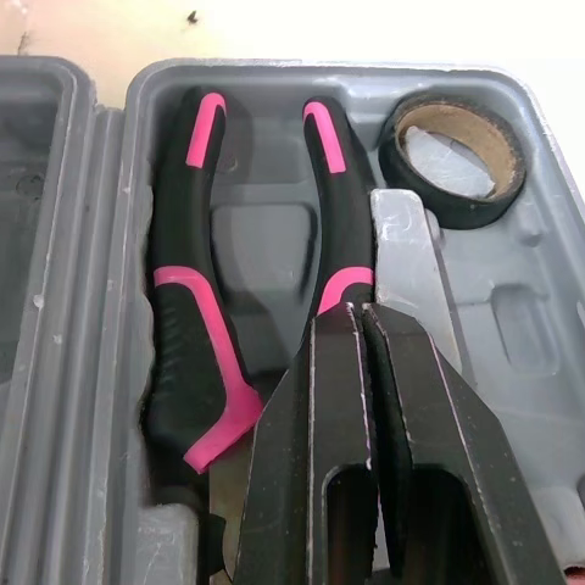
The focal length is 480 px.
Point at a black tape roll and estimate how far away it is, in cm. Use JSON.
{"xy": [453, 162], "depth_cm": 13.2}
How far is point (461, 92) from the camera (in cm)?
13.5
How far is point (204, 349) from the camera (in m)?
0.095
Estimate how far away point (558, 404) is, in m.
0.107
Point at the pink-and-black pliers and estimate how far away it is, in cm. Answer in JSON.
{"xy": [189, 329], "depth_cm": 9.6}
